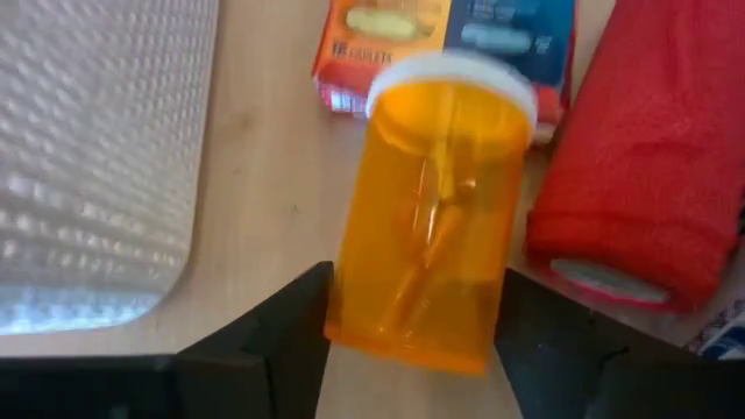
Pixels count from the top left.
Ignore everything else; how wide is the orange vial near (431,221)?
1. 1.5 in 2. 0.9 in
1.
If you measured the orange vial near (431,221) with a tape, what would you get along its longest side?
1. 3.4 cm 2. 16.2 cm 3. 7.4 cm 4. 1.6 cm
3.
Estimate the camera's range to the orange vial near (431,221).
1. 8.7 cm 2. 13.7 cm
1.
